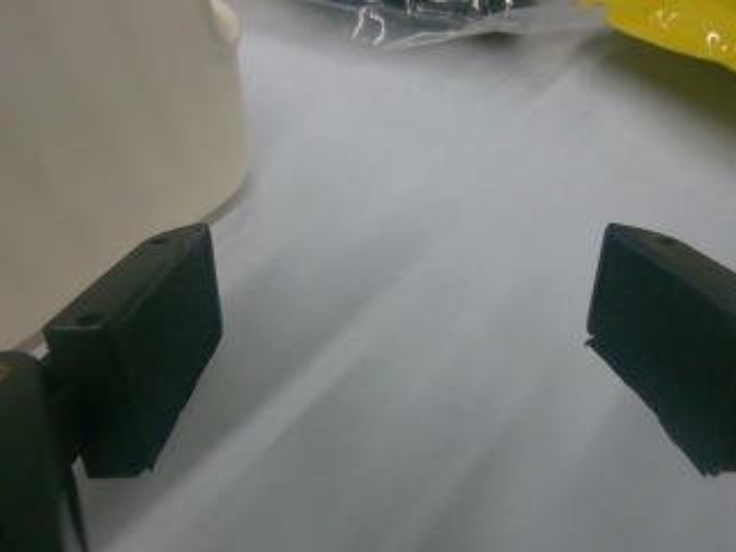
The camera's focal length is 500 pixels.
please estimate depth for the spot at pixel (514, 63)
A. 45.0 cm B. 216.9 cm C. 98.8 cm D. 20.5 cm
D
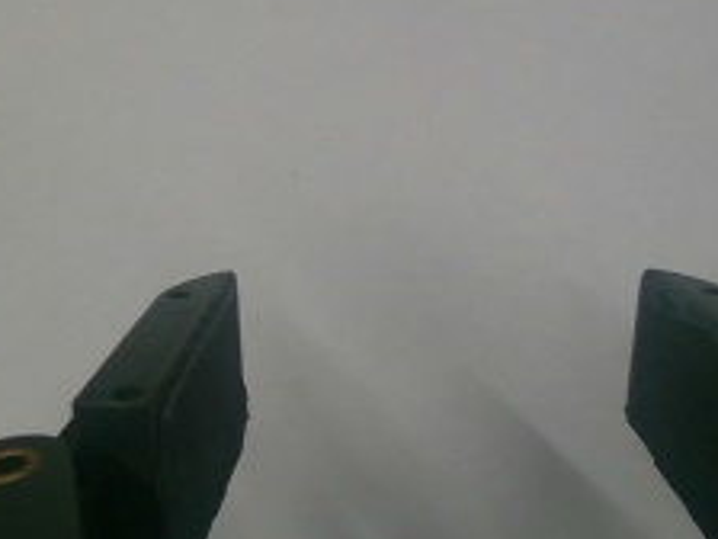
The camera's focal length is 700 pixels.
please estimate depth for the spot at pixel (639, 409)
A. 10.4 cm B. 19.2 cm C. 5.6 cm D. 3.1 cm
A
